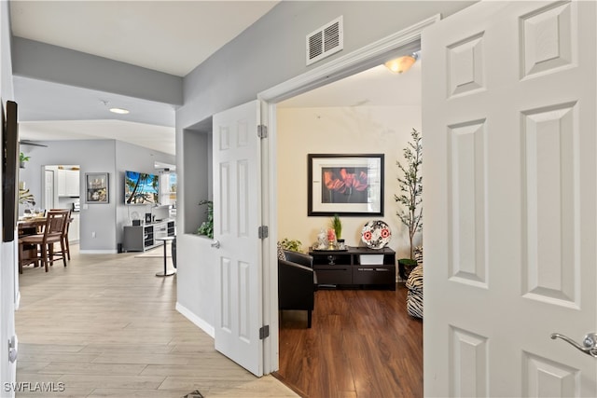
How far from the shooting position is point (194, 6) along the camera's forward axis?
2129 millimetres

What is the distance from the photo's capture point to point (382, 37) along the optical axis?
146cm

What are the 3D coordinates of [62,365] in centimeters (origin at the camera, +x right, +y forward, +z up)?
(-185, 242, -131)

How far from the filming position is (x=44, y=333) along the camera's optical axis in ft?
9.84

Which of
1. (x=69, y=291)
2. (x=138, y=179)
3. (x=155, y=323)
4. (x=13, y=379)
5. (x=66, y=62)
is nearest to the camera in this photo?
(x=13, y=379)

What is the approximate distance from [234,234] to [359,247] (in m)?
2.67

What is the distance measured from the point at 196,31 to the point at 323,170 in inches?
108

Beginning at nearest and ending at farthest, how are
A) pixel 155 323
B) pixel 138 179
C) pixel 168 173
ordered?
pixel 155 323
pixel 138 179
pixel 168 173

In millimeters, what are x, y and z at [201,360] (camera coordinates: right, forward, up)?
(-800, 2525, -1324)

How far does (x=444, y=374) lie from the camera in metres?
1.20

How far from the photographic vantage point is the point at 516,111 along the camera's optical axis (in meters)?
1.00

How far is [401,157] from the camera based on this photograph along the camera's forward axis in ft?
15.3

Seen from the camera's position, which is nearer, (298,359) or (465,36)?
(465,36)

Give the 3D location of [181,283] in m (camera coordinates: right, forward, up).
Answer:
(-1.36, 3.59, -0.99)

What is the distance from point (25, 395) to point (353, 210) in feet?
12.9

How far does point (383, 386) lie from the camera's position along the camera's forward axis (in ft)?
7.09

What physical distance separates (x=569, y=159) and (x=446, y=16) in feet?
2.43

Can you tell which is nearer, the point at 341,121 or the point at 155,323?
the point at 155,323

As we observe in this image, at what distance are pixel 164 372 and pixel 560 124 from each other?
2.76 meters

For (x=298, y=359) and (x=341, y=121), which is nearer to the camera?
(x=298, y=359)

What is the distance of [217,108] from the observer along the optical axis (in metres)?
2.80

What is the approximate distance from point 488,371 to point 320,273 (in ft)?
10.9

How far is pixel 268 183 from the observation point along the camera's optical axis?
228 cm
